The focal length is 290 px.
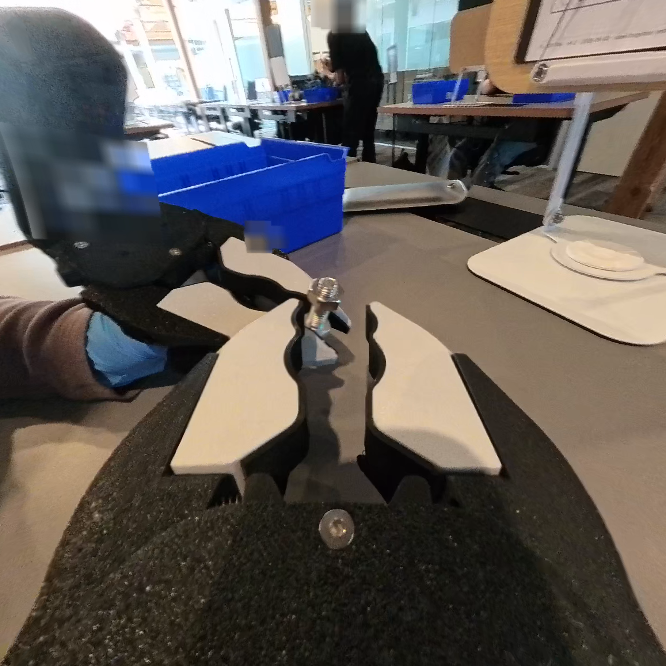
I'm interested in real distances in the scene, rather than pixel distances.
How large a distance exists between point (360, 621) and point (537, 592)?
0.025m

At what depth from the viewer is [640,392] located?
18.5 centimetres

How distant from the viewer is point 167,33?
4.720m

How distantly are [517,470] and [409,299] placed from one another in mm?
232

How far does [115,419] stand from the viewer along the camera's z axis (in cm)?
20.7

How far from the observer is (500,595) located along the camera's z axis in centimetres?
4.2

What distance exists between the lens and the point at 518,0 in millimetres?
250

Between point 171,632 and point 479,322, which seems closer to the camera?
point 171,632

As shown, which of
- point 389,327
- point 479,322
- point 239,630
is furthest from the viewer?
point 479,322

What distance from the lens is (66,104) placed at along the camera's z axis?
4.16 inches

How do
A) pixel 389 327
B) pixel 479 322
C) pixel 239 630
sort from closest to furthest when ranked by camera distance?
pixel 239 630
pixel 389 327
pixel 479 322

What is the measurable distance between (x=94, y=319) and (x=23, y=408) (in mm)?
109

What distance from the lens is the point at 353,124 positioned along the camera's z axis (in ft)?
8.073

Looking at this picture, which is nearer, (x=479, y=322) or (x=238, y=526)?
(x=238, y=526)

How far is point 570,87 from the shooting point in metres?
0.240

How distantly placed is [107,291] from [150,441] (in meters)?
0.109

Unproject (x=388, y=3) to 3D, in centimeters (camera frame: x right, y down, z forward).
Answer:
(74.8, -437.6, 376.4)

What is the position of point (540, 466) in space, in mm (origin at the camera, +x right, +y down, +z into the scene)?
(44, 28, 62)

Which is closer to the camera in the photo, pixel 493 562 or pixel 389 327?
pixel 493 562

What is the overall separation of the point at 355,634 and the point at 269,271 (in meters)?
0.161

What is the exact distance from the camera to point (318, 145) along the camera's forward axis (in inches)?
14.90

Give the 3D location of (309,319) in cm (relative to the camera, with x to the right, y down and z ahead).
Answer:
(-1.3, -0.8, 16.3)

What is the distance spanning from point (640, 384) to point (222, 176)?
534 mm
